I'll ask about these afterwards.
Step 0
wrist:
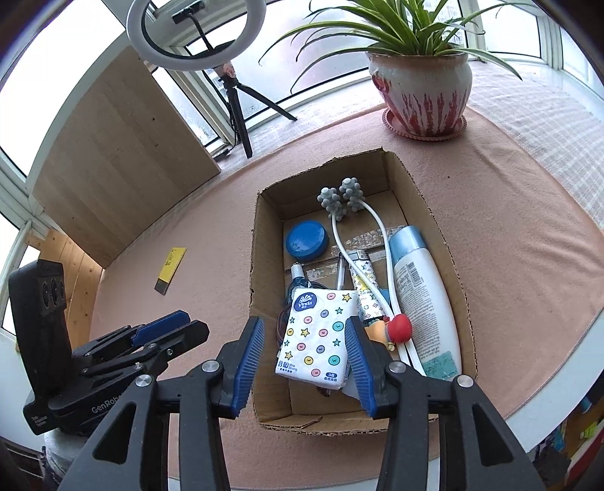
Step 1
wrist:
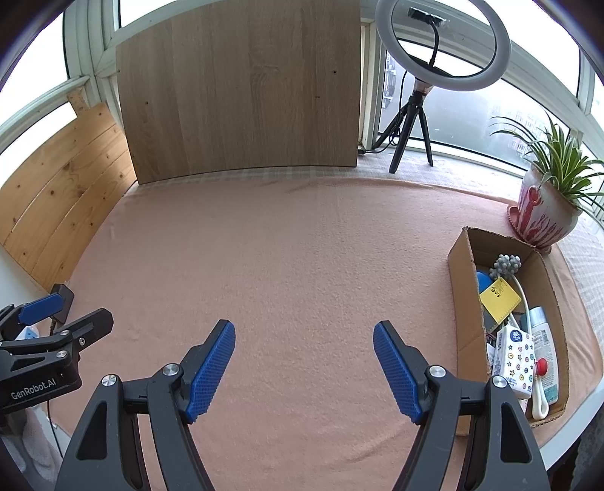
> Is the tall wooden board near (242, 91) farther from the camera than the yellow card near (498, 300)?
Yes.
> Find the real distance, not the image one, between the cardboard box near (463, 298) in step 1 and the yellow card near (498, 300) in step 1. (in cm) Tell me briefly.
Just about 6.5 centimeters.
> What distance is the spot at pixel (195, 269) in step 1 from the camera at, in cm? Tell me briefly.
Estimated at 30.7 centimeters.
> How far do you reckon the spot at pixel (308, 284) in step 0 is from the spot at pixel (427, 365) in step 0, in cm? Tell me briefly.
roughly 14.4 centimeters
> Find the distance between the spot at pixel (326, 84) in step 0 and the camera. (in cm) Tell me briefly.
About 49.2 centimeters.
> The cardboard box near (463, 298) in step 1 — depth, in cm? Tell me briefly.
23.2 centimeters.
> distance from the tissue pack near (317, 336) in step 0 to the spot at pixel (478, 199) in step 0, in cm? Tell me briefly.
My estimate is 25.3 centimeters.
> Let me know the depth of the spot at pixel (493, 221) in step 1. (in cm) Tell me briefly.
About 35.9 centimeters.
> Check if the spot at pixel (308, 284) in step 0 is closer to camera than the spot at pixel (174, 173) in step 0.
Yes.
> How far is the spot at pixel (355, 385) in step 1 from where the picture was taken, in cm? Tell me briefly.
The spot at pixel (355, 385) in step 1 sits about 21.0 centimeters away.
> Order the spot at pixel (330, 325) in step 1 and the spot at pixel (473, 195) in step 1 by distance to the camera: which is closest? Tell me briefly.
Going with the spot at pixel (330, 325) in step 1.
